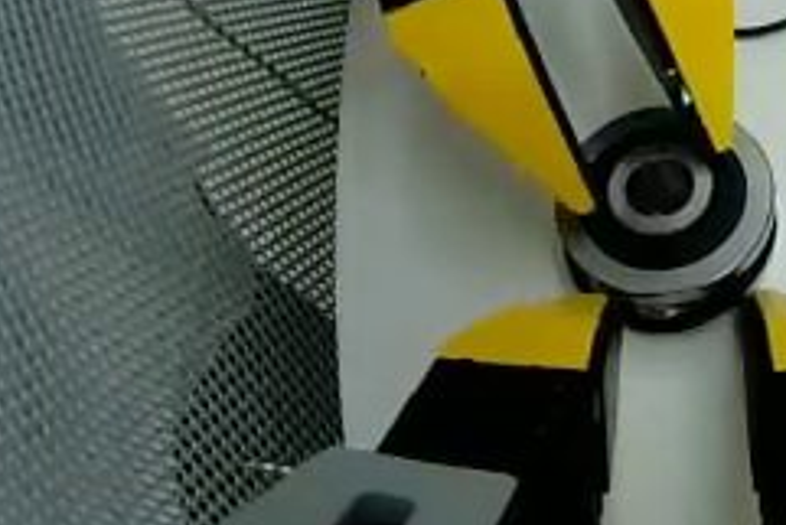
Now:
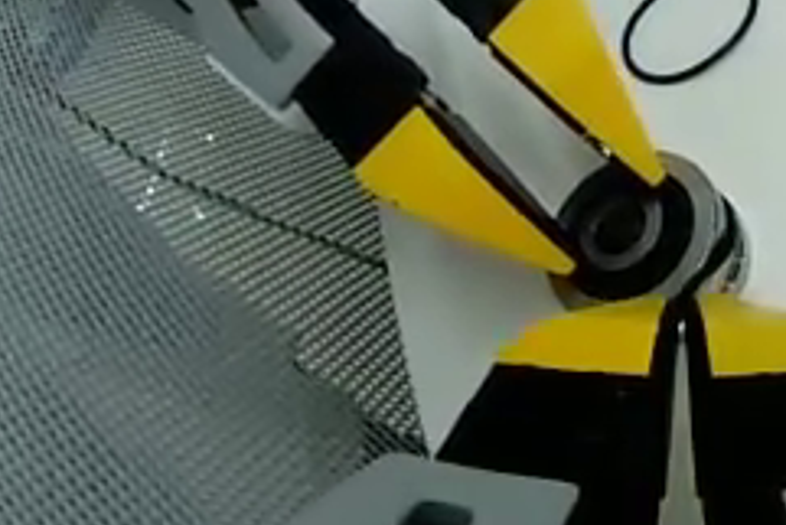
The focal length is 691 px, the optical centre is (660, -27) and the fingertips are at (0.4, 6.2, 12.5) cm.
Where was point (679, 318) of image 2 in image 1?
[721, 309]
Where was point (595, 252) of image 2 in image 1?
[622, 204]
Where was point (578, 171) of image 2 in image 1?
[624, 102]
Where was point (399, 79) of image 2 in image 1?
out of view
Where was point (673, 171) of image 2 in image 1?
[737, 143]
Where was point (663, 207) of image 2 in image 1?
[715, 178]
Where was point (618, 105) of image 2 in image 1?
[718, 52]
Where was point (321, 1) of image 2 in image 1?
out of view
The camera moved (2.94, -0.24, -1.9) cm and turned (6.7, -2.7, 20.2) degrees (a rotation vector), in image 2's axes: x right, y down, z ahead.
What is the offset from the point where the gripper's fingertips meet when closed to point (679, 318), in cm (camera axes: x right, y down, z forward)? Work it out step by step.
In image 1: (721, 309)
Lens distortion: too large to triangulate
Estimated depth ≈ 10.3 cm
Right of the camera ≈ 0.3 cm
Down from the camera ≈ 5.7 cm
From the fingertips = (right, down, depth) - fingertips = (0.3, 5.7, 10.3) - (0.4, 6.2, 12.5) = (-0.1, -0.5, -2.2) cm
Between the fingers? yes
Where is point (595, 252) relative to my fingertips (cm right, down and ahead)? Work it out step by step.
In image 1: (622, 204)
Lens distortion: noticeable, but triangulation still works here
With the camera's turn undone = (622, 204) rotated by (-6.7, 2.7, -20.2) degrees = (754, 290)
Parallax in x = 754 - 595 = 159 px
Pixels from centre = 754 - 660 = 94 px
Depth = (focal length × move right - pixels from centre × move ahead) / parallax = (691 × 2.94 - 94 × (-1.9)) / 159 = (2031.54 - (-178.6)) / 159 = 2210.14 / 159 = 13.9 cm
Right of the camera ≈ -1.4 cm
Down from the camera ≈ 6.0 cm
From the fingertips = (right, down, depth) - fingertips = (-1.4, 6.0, 13.9) - (0.4, 6.2, 12.5) = (-1.8, -0.2, 1.4) cm
Between the fingers? maybe
